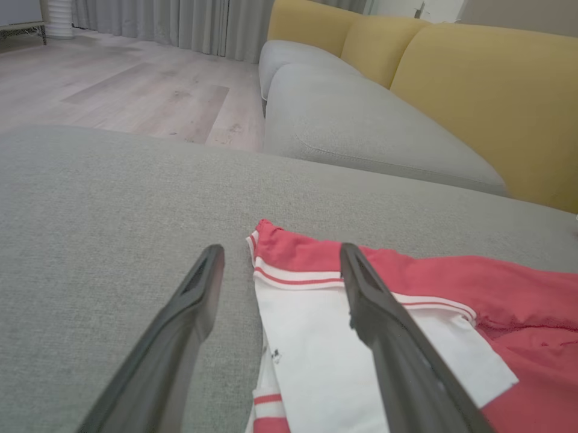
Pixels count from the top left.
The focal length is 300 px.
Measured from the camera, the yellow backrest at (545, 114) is 71cm away.
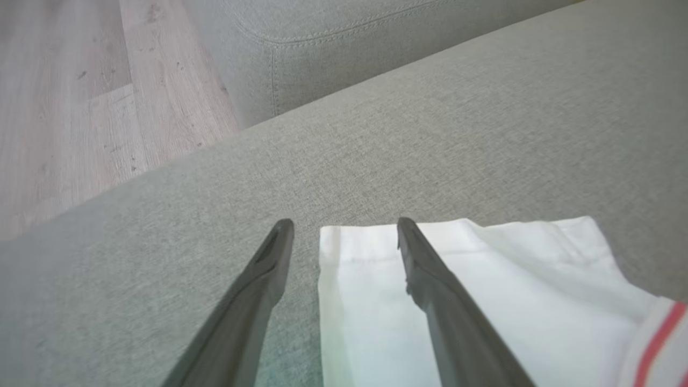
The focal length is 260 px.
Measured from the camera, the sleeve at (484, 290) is 11cm away.
